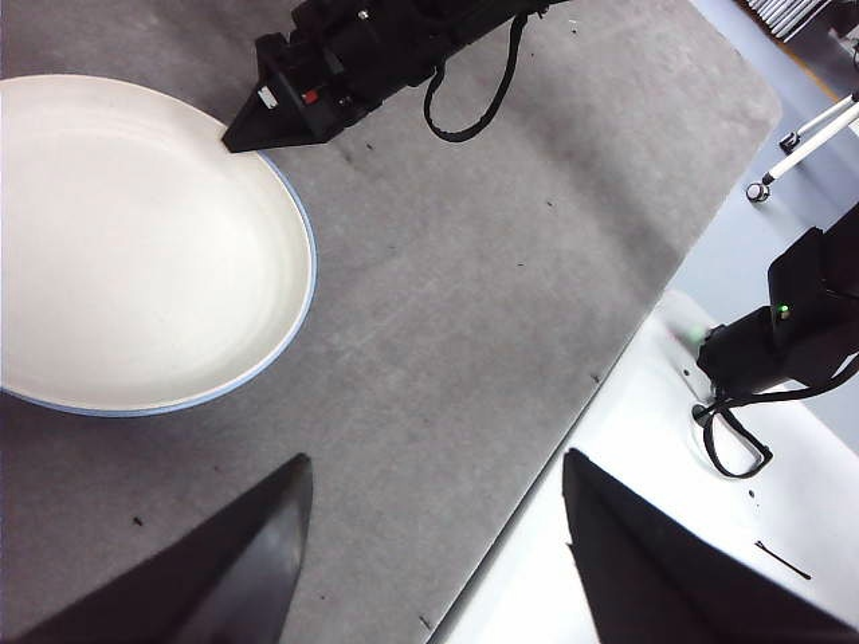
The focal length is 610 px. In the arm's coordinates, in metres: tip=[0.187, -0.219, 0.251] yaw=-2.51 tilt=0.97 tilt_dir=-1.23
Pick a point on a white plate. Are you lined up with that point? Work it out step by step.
White plate: pixel (159, 254)
Going straight down, the gripper lands at: (265, 610)
Offset right in the picture ≈ -0.087 m
Offset up in the picture ≈ 0.170 m
Picture right, in the arm's axes = (cos(yaw), sin(yaw)) = (cos(-2.51), sin(-2.51)) = (-0.807, -0.590)
Picture up, in the arm's axes = (-sin(yaw), cos(yaw)) = (0.590, -0.807)
Move = offset right × picture right + offset up × picture up = -0.087 × (-0.807, -0.590) + 0.170 × (0.590, -0.807) = (0.171, -0.086) m
Target = tip + move = (0.187, -0.219) + (0.171, -0.086) = (0.358, -0.305) m
Distance to move = √(0.171² + (-0.086)²) = 0.191 m
Lined up (within 0.02 m)? 0.191 ≥ 0.02, so no
